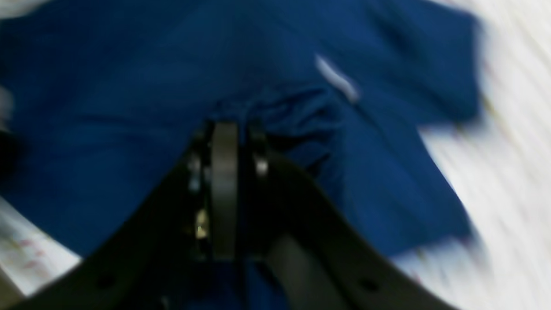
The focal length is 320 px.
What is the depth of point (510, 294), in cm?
25.9
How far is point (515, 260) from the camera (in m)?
0.264
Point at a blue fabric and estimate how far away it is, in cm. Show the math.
Position in the image: (177, 45)
Edge pixels: (14, 109), (478, 107)
Span in the image = sqrt((478 - 14)^2 + (109 - 107)^2) = 464 px
Real span: about 47.5 cm
Depth = focal length * real span / span in the image = 320 * 47.5 / 464 = 32.8 cm
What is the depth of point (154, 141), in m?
0.323
